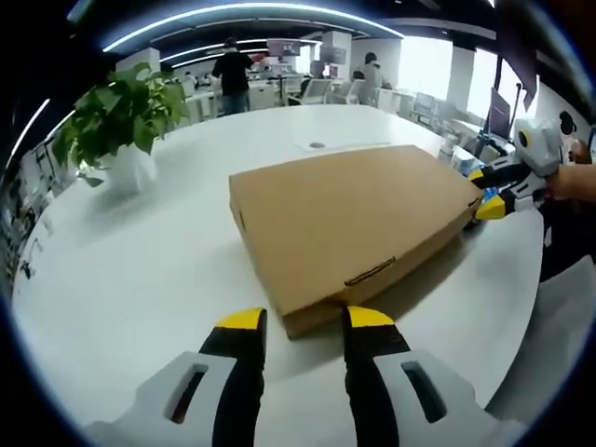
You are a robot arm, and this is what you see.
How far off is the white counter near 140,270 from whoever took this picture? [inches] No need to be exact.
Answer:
The white counter near 140,270 sits about 8 in away.
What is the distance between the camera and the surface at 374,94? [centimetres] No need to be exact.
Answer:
I'd estimate 281 cm.
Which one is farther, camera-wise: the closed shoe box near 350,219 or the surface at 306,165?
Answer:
Looks like the surface at 306,165.
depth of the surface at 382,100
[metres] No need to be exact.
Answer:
Roughly 3.39 m.
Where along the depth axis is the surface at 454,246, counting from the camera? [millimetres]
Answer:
237 mm or so.
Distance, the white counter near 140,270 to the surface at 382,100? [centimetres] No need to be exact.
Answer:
They're about 456 cm apart.
